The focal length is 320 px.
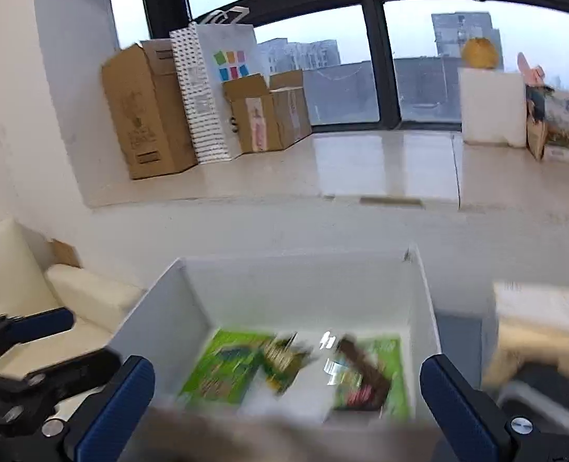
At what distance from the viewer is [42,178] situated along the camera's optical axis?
87.2 centimetres

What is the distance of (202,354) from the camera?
1.220 ft

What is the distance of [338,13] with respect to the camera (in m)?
0.799

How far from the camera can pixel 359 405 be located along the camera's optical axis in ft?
0.845

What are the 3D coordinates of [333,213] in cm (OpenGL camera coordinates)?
(7.2, 2.7, -46.5)

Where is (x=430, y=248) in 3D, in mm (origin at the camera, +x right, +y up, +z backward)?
(203, -21, -415)

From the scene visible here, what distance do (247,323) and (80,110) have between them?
2.600ft

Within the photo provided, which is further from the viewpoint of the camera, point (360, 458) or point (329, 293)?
point (329, 293)

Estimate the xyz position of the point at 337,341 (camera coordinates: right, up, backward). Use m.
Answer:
(0.064, -0.131, -0.363)

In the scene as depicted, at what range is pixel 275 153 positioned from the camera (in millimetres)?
792

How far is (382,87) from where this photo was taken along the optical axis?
84.7 centimetres

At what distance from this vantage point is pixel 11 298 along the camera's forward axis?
86.1 cm

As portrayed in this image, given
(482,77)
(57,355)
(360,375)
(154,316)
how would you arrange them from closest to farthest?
1. (360,375)
2. (154,316)
3. (482,77)
4. (57,355)

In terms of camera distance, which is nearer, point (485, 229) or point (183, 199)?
point (485, 229)

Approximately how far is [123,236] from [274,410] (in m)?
0.644

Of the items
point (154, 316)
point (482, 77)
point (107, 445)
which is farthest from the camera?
point (482, 77)

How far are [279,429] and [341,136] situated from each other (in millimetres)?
811

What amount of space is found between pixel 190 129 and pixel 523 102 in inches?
32.94

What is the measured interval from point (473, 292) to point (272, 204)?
1.104 feet

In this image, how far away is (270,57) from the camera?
3.160ft

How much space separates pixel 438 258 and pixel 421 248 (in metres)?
0.029

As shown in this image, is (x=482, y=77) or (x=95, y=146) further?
(x=95, y=146)

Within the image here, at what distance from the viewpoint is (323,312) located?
37.3 cm
